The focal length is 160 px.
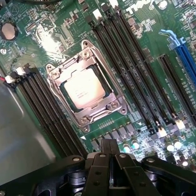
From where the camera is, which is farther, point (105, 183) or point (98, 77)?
point (98, 77)

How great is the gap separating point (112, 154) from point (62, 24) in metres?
0.161

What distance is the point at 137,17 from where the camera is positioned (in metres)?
0.179

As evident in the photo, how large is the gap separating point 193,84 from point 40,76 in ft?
0.613

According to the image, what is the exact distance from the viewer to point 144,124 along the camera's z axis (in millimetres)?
200

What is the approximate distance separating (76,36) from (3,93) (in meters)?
0.121

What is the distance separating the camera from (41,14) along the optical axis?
19.8cm

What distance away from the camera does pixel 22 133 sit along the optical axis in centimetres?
20.4

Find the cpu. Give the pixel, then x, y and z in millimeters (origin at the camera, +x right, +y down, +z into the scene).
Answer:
[80, 88], at (-22, -11, 198)

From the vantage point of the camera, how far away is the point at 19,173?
0.574ft

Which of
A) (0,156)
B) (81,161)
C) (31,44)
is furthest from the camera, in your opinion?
(31,44)

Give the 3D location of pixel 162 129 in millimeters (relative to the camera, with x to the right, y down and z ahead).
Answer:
(72, 35, 179)

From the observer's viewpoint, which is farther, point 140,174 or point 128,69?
point 128,69

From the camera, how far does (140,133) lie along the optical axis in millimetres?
203

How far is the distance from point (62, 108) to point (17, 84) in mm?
70

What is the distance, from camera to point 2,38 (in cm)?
20.7

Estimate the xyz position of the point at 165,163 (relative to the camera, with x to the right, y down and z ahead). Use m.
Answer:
(0.042, 0.041, 0.099)

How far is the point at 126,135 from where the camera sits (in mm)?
205
